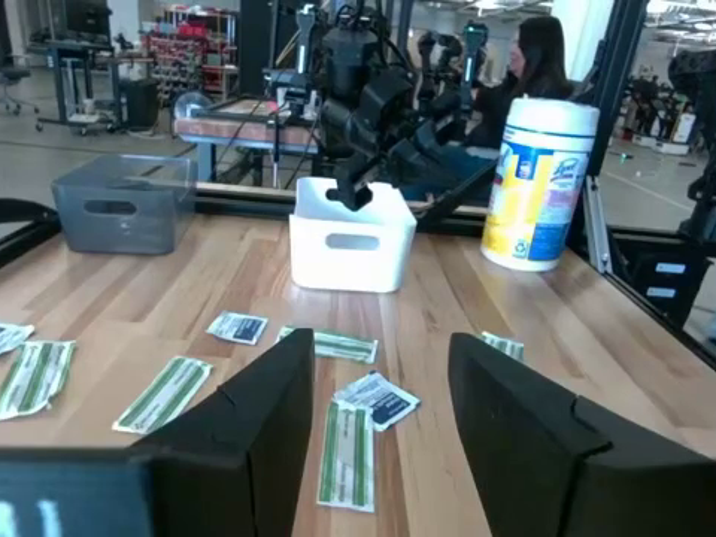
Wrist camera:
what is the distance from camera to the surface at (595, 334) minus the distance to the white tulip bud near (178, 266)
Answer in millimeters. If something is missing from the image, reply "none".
none

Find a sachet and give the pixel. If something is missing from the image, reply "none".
(376, 399)

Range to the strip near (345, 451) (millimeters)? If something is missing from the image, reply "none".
about 320 millimetres

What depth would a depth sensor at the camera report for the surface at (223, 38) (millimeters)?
about 4251 millimetres

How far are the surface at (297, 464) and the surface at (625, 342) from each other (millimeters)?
about 502 millimetres

